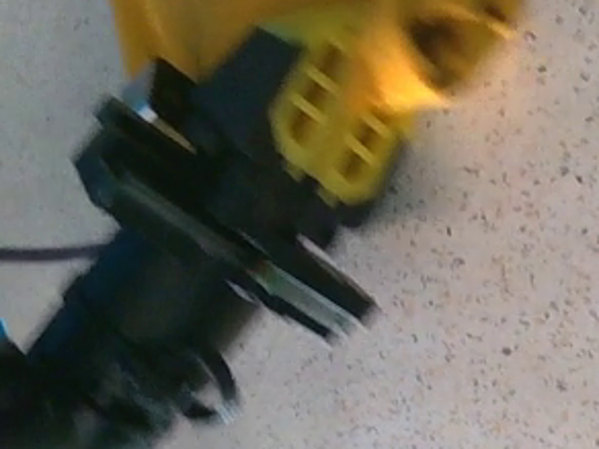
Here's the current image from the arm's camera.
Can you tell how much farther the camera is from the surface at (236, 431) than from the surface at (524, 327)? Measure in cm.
18.4 cm

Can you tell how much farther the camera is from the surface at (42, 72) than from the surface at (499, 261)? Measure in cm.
24.5 cm

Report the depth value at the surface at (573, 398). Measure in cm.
26.2 cm

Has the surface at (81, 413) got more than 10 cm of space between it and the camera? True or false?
true

